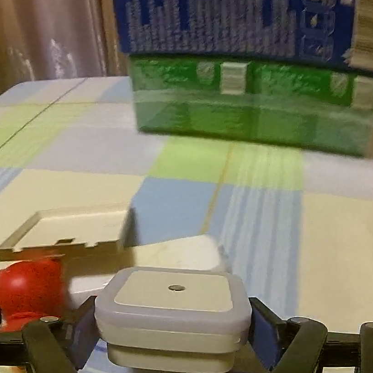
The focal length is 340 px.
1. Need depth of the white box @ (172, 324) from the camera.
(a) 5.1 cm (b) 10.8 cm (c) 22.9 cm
b
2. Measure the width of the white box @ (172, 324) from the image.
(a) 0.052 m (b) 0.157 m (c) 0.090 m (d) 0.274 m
a
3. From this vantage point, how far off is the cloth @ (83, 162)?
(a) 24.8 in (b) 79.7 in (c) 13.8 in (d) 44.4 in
c
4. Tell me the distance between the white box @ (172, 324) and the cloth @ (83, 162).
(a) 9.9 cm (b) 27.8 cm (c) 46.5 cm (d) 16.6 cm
b
